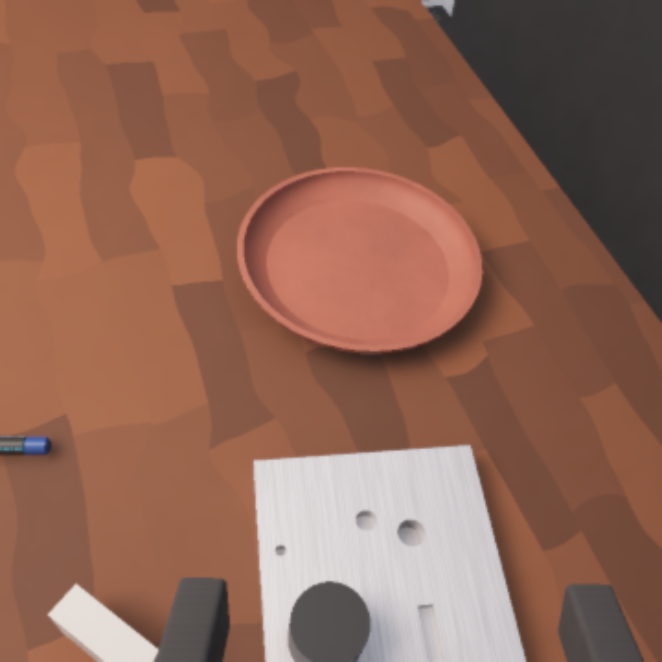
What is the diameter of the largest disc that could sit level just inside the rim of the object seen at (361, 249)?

0.128 m

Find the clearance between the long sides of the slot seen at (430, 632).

0.007 m

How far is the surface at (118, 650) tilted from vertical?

90°

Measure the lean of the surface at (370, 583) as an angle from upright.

90°

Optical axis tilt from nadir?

37°

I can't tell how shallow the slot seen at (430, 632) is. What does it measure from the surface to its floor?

0.004 m

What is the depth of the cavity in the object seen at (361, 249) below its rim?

0.012 m

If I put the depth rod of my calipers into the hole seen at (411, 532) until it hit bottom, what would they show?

0.009 m

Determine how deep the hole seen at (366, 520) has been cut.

0.006 m

